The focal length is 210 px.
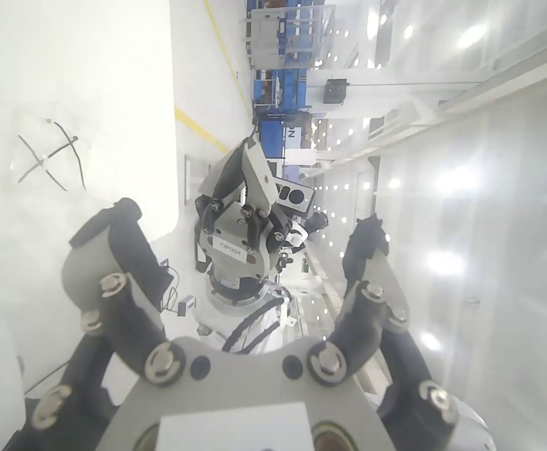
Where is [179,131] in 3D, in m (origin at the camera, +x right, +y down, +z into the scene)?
(-0.853, -0.845, 1.802)

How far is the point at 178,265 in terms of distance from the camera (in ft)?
6.542

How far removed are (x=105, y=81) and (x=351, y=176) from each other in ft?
24.626

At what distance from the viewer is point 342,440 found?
0.173 ft

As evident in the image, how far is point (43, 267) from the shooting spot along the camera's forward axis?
0.229 m

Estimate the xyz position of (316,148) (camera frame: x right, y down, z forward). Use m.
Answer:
(1.340, -2.530, 6.992)

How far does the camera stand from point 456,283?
4740 millimetres

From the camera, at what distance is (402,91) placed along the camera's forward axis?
5073mm

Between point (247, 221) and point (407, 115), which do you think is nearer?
point (247, 221)

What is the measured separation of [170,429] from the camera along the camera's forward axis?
0.048 meters

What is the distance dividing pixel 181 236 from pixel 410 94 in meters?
5.753

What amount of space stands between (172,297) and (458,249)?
5.333 meters

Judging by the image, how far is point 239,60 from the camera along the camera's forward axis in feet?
12.271

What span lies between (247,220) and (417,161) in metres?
6.454

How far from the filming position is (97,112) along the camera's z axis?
0.285 m

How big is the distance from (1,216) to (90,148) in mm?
140

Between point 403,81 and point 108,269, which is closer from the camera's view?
point 108,269

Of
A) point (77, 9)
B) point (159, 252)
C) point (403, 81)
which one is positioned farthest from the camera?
point (403, 81)

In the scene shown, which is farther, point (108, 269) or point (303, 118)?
point (303, 118)

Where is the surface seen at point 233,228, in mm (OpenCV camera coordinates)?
(-35, 2, 180)

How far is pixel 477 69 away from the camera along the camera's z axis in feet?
13.046

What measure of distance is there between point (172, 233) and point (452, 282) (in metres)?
5.451

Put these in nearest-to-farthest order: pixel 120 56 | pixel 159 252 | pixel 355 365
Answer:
pixel 355 365 → pixel 120 56 → pixel 159 252
